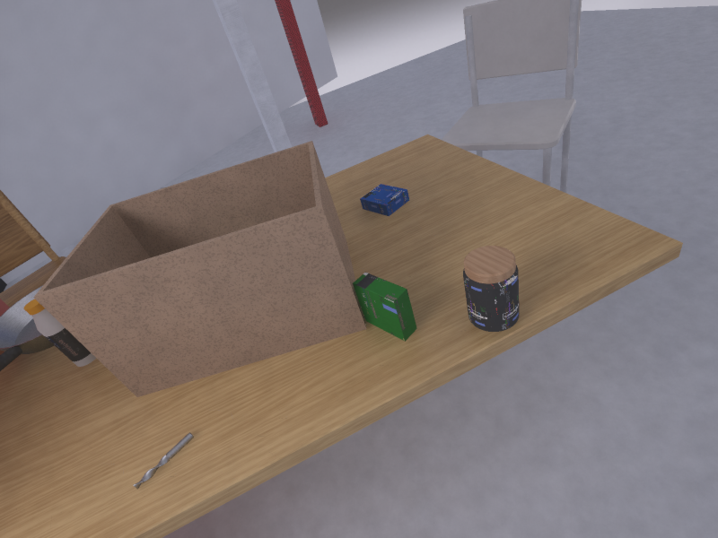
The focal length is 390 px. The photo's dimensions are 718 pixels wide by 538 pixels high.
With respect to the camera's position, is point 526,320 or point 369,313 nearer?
point 526,320

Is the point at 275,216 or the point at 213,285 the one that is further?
the point at 275,216

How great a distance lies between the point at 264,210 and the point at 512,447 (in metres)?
0.89

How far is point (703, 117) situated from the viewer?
208.2cm

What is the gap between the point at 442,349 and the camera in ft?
1.77

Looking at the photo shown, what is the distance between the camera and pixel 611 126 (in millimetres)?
2265

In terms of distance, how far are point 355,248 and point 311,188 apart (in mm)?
148

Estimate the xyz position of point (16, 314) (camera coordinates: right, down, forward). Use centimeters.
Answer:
(-77.3, 10.2, 88.5)

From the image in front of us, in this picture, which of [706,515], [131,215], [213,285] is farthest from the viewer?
[706,515]

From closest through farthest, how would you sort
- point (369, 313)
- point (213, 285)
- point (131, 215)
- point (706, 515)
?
point (213, 285) → point (369, 313) → point (131, 215) → point (706, 515)

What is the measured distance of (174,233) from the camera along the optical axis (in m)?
0.74

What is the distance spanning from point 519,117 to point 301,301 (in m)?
1.40

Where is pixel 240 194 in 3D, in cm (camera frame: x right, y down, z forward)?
(-21.7, -13.7, 71.5)

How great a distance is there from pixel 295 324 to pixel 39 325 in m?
0.45

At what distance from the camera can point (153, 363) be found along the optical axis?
58.5cm

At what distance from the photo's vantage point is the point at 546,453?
1012mm

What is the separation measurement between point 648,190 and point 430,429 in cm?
146.8

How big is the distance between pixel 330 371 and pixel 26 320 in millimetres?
790

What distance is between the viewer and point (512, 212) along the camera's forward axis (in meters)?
0.74

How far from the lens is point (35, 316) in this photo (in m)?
0.66

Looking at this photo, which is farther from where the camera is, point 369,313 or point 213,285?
point 369,313

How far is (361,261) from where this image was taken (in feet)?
2.46

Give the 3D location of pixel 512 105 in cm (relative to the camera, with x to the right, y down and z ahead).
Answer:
(65.9, -70.1, 167.9)
